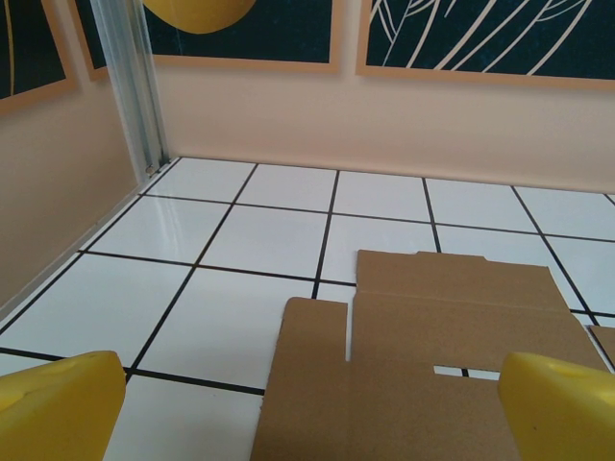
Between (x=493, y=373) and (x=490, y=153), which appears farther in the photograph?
(x=490, y=153)

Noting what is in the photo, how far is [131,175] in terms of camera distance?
18.97 inches

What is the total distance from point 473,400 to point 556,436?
6.19 inches

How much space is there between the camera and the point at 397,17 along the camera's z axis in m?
0.398

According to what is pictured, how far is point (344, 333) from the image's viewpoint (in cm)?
25.3

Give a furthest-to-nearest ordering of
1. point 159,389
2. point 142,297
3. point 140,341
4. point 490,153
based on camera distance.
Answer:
point 490,153 → point 142,297 → point 140,341 → point 159,389

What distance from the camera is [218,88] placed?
46.6 centimetres

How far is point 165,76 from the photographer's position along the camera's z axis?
0.467 m

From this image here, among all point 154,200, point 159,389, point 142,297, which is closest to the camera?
point 159,389

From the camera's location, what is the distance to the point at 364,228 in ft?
1.175

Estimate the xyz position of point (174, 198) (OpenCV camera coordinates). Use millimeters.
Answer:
(-137, -36, 397)

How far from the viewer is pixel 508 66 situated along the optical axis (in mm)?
404

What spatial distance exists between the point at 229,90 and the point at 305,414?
0.389m

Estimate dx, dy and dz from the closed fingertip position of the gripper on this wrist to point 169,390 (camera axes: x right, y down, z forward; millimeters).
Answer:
(-79, 56, 123)

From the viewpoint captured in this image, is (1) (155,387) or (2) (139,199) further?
(2) (139,199)

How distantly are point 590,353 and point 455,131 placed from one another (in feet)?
0.940

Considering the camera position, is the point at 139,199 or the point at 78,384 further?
the point at 139,199

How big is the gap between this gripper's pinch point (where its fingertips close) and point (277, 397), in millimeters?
134

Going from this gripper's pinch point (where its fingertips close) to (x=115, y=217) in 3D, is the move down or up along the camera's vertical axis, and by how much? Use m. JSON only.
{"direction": "up", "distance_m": 0.049}

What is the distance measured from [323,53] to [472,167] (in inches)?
8.91

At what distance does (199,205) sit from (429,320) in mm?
246

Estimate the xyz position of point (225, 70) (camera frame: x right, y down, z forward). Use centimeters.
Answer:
(-9.6, -19.4, 45.3)

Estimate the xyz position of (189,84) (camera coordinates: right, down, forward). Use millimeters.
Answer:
(-143, -184, 468)

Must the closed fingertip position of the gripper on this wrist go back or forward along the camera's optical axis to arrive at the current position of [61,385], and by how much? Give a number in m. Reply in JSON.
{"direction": "back", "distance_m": 0.021}

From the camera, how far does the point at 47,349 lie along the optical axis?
23.8 cm

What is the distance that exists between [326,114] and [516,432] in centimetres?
42.2

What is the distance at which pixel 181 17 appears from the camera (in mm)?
429
